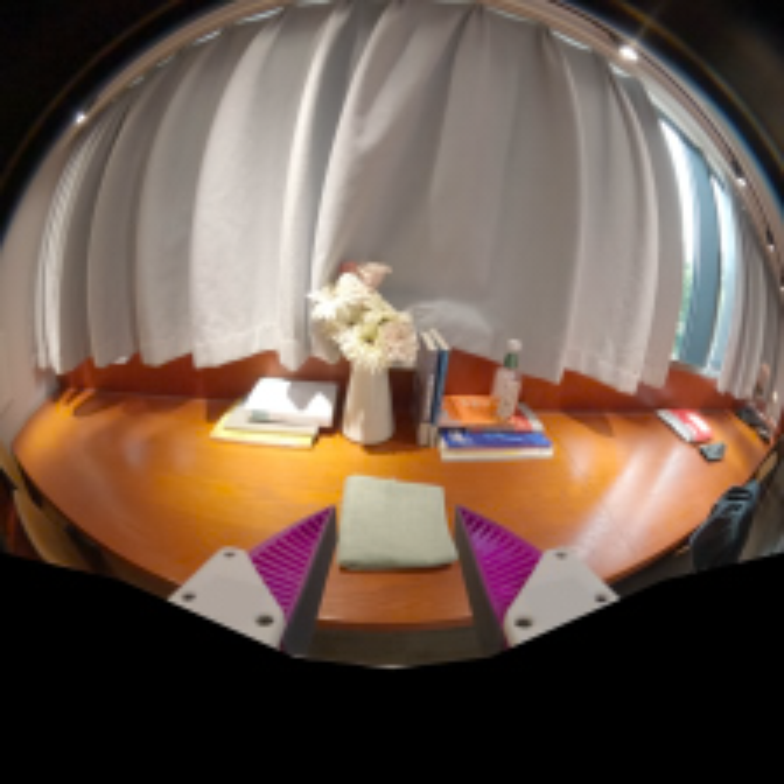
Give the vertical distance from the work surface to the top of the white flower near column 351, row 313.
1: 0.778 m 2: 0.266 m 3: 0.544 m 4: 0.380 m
4
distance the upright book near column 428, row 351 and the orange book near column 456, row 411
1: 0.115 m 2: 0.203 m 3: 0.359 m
2
